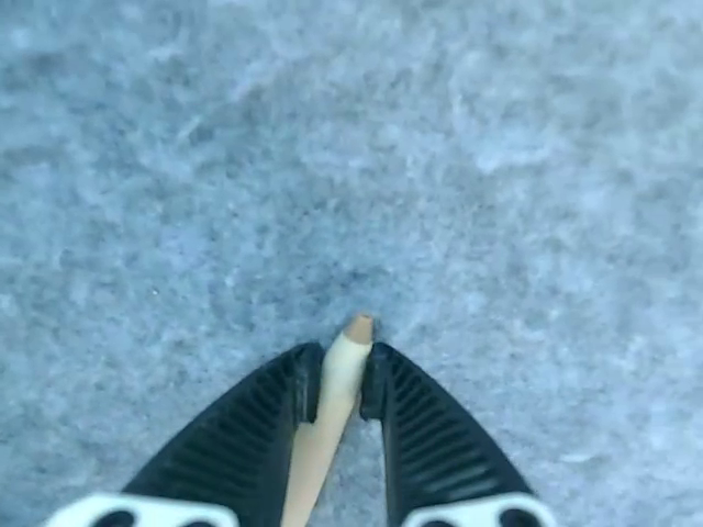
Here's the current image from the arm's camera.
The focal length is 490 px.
Q1. Is point [616, 467] more in the foreground than point [55, 153]? (Y/N)
A1. N

Q2. How far apart, point to point, are the pencil at [338, 372] and point [417, 423] in centimetres?
A2. 2.8

Q3. Say how far point [15, 152] is from point [616, 467]. In centimetres, please.
A3. 16.8

Q4. So how far is point [55, 153] from point [147, 354] in centimetres?
A4. 5.3

Q5. From point [199, 266], how far is point [153, 145] in centimetres?
A5. 2.9

Q6. how far away is point [147, 354] from the camera in this shot
In centimetres, please.
A6. 12.8

